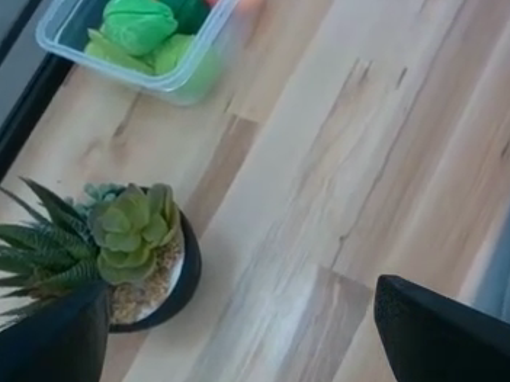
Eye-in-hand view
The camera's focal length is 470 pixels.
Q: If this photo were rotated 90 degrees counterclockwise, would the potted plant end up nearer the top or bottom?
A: Bottom.
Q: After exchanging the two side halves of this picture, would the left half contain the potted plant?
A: No.
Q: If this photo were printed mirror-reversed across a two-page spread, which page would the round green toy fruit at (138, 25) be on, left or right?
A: Right.
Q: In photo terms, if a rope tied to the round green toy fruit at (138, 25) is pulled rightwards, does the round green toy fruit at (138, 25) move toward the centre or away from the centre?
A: Toward the centre.
